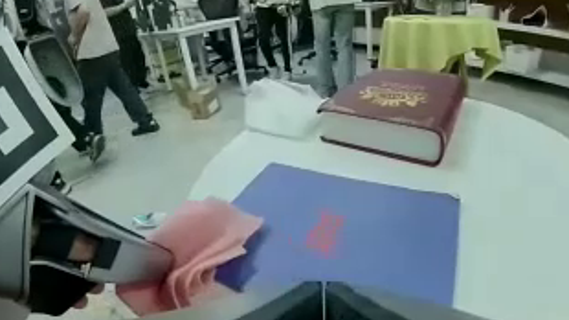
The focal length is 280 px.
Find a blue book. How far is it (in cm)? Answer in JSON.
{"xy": [349, 228], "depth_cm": 23.1}
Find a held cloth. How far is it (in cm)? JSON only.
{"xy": [193, 245], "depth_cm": 19.8}
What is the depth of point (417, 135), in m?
0.298
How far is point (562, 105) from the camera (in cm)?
189.1
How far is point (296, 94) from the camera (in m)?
0.395
